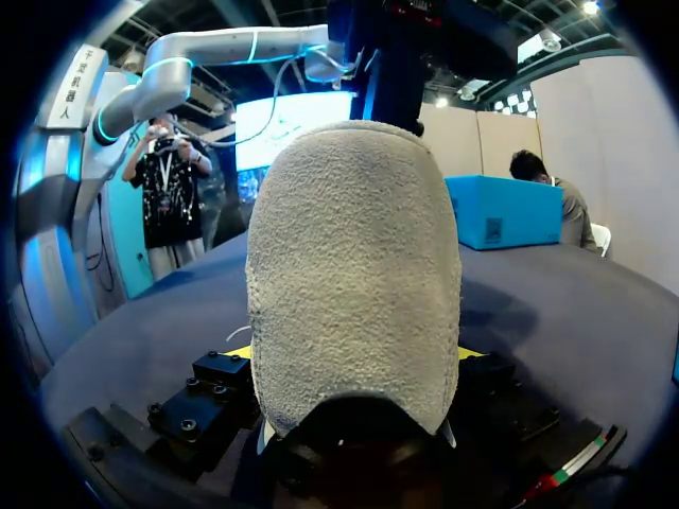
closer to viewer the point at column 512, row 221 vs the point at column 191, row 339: The point at column 191, row 339.
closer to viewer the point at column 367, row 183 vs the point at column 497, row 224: The point at column 367, row 183.
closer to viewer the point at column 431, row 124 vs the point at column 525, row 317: The point at column 525, row 317.
